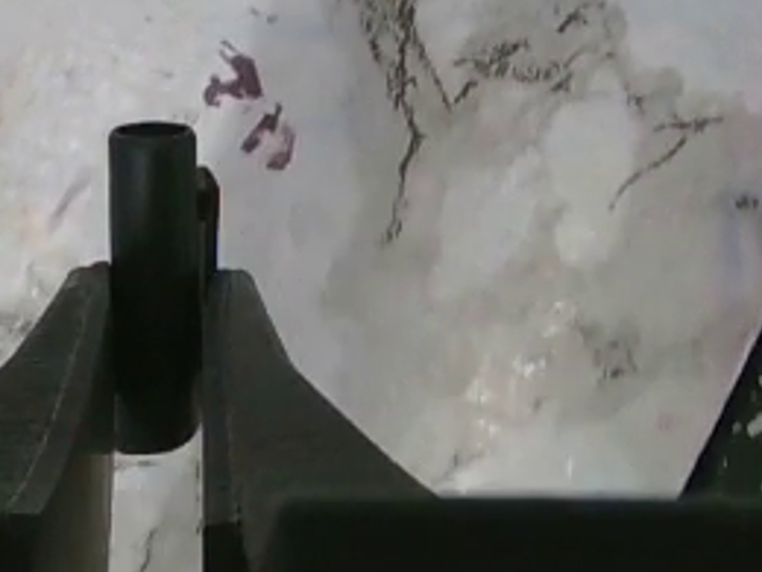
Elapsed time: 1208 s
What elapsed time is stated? The stated elapsed time is 1208 seconds.
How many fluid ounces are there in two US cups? There are 16 US fluid ounces in two US cups.
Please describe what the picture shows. The picture shows a dark gripper with a black cylindrical object between its two fingers, above a pale surface with dark, branch-like markings and reddish-purple patches.
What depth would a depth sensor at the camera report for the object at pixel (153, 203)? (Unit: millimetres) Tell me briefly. About 139 millimetres.
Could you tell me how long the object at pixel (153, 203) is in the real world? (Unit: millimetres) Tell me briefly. Roughly 40 millimetres.
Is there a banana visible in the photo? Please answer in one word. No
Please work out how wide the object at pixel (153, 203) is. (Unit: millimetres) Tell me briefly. Maybe 12 millimetres.
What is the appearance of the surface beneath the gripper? The surface is whitish and grey, with dark branching lines and a few reddish-purple marks.
